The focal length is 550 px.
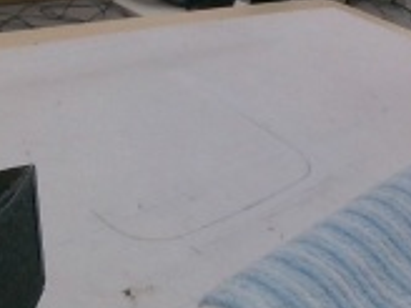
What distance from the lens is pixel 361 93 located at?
17.64 inches

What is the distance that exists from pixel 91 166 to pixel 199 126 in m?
0.086

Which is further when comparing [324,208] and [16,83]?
[16,83]

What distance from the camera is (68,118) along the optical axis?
32.8cm

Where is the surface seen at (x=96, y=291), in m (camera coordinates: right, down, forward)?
(-0.044, 0.055, 0.215)

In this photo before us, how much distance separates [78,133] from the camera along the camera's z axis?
12.41 inches

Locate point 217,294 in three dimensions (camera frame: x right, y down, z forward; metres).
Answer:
(0.004, 0.056, 0.214)

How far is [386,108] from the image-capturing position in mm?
430

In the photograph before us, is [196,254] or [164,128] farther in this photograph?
[164,128]

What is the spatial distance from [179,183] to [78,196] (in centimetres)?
5.5

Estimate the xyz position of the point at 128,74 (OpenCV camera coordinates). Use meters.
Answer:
(-0.056, -0.058, 0.398)

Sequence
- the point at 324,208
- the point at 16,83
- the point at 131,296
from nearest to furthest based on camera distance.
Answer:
the point at 131,296
the point at 324,208
the point at 16,83

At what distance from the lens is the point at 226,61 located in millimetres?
455

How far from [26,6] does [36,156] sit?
2.198m

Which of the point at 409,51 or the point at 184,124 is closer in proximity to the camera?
the point at 184,124

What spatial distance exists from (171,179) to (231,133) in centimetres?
7.1

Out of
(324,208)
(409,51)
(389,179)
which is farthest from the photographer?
(409,51)

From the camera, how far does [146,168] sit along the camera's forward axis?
298mm

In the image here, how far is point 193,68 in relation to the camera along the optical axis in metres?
0.428

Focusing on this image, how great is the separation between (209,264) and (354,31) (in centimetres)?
43.3

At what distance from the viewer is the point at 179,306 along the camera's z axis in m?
0.216

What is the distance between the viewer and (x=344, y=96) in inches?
17.22

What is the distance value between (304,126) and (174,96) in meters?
0.092
